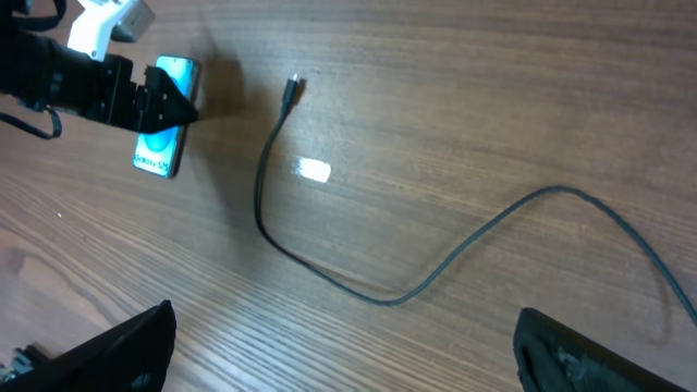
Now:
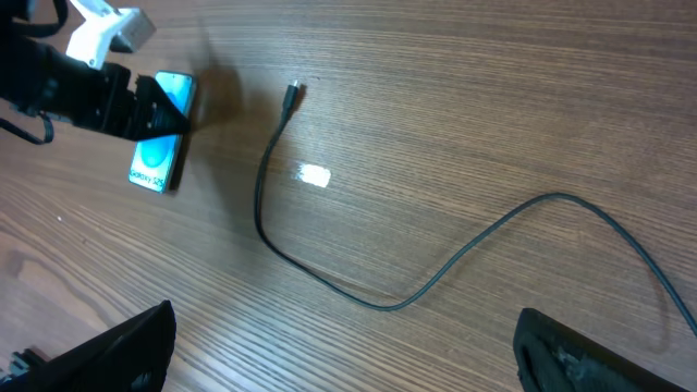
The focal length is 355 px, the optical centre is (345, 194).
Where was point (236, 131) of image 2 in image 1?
[236, 126]
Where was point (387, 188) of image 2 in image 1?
[387, 183]
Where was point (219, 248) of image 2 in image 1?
[219, 244]
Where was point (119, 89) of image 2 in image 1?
[122, 82]
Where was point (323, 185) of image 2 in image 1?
[324, 180]
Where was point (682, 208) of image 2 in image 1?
[684, 201]
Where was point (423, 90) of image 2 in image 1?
[423, 84]
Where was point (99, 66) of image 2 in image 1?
[101, 58]
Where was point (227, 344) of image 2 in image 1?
[228, 340]
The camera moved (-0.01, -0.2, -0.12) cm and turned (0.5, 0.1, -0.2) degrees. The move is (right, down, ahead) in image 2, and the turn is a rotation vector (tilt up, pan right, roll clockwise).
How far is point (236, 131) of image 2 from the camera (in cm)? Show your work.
In image 1: (236, 126)
Lens distortion: small
With the camera's turn undone = (236, 126) rotated by (-0.5, -0.1, 0.2) degrees = (236, 129)
Disparity in y = 129 - 131 = -2 px, too small to triangulate
Estimated depth ≈ 39.5 cm
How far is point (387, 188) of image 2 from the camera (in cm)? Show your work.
In image 1: (387, 183)
Lens distortion: small
With the camera's turn undone = (387, 183) rotated by (-0.5, -0.1, 0.2) degrees = (386, 186)
Disparity in y = 186 - 188 = -2 px, too small to triangulate
Estimated depth ≈ 32.3 cm
